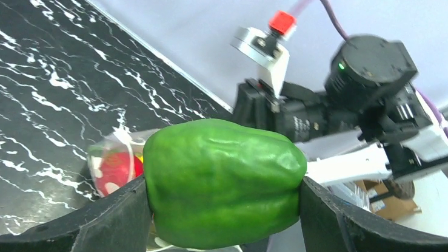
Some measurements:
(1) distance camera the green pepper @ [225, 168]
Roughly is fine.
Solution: ~12 centimetres
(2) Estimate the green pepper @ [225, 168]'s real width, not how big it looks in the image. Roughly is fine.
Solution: ~8 centimetres
